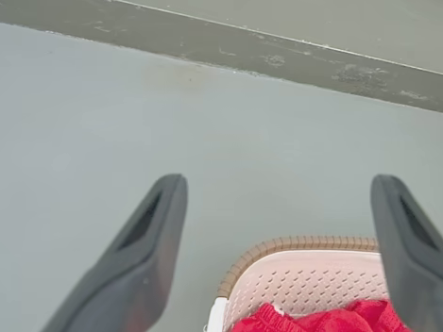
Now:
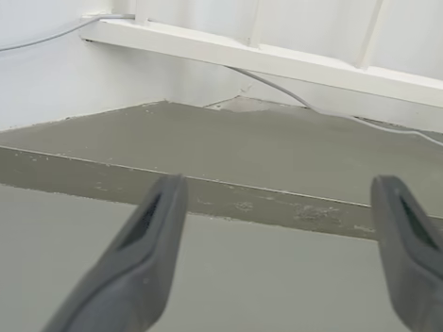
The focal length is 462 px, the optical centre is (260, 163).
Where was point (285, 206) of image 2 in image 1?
[324, 62]
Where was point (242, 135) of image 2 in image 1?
out of view
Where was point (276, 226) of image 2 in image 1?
[310, 86]
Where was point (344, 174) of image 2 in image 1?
[396, 25]
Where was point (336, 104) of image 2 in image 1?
out of view
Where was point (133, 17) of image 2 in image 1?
out of view
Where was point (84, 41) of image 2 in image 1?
out of view
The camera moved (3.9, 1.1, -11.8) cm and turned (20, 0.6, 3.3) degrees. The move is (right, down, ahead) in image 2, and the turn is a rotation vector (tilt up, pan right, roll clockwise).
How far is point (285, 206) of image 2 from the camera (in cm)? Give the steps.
Match in image 1: (324, 62)
Lens distortion: small
Without the rotation = (324, 62) rotated by (-20, -0.6, -3.3) degrees = (317, 222)
Parallax in x = 317 − 285 = 32 px
Pixels from centre = 317 − 260 = 57 px
Depth = (focal length × move right − pixels from centre × move ahead) ÷ parallax = (462 × 3.9 − 57 × (-11.8)) ÷ 32 = (1801.8 − (-672.6)) ÷ 32 = 2474.4 ÷ 32 = 77.3 cm
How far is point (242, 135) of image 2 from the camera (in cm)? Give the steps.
Match in image 1: out of view, so can't triangulate
Estimated depth ≈ 89.1 cm
